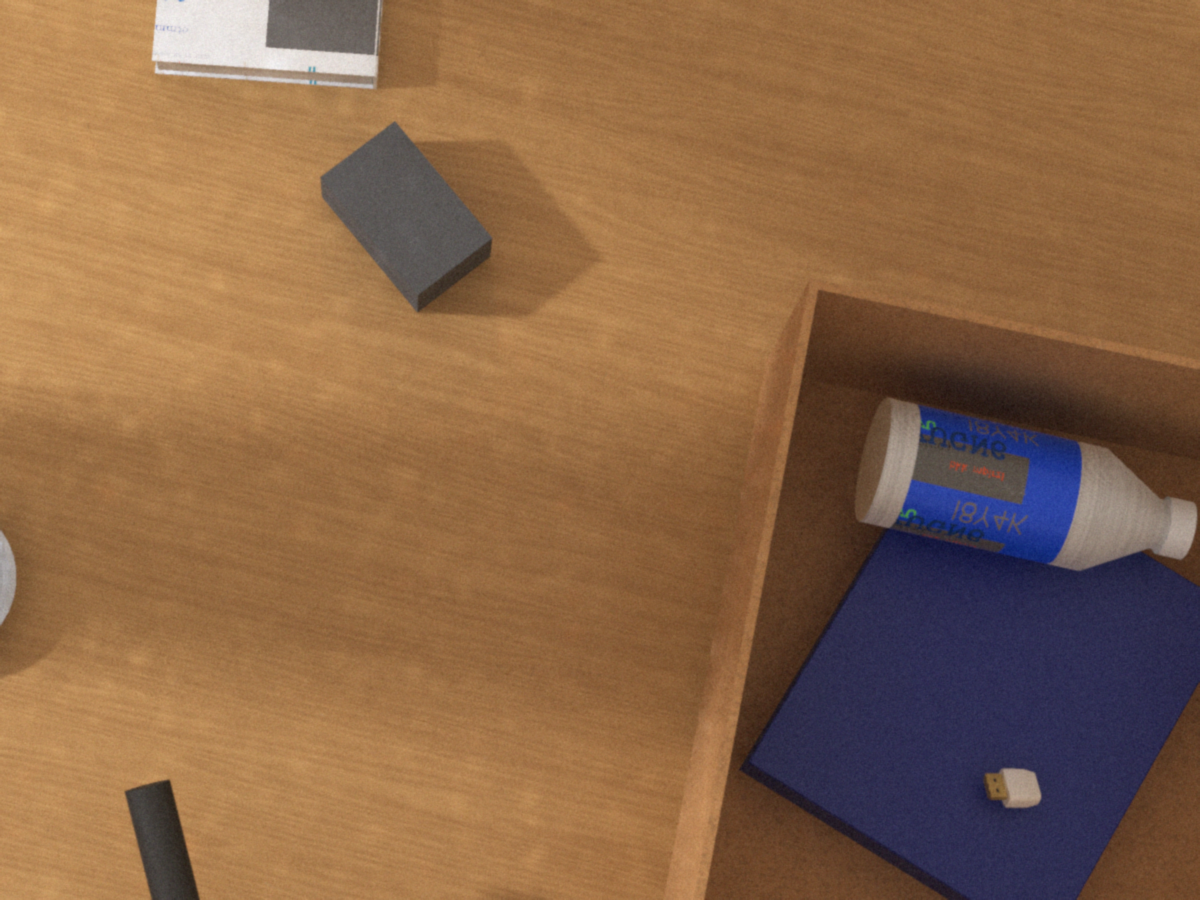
> Work out how far the spot at pixel (1014, 687) is from the bottle at (1011, 490). Use m.
Approx. 0.1 meters
> The block at (406, 216) from the plug at (1013, 788), distance? Use m.
Approx. 0.4 meters
> Find the distance between the bottle at (1011, 490) and the camera. Use m.
Approx. 1.4 meters
